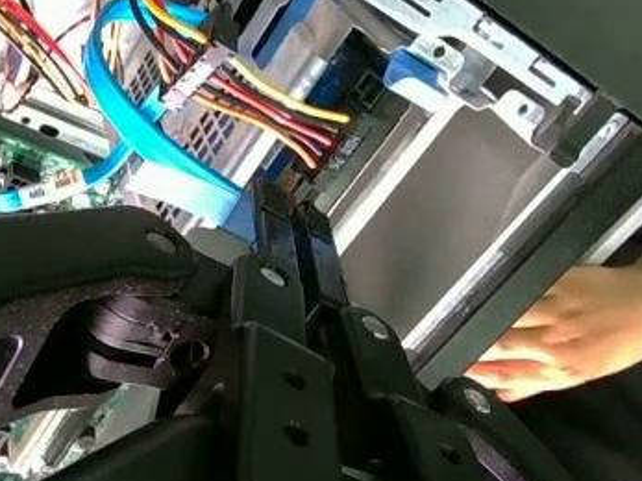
3D distance between pixel (496, 302) and pixel (565, 95) ... 2.7 inches
sensor-to-pixel (494, 117) distance ... 10.8 inches
greater camera distance (pixel (552, 28), pixel (32, 450)) ... pixel (32, 450)
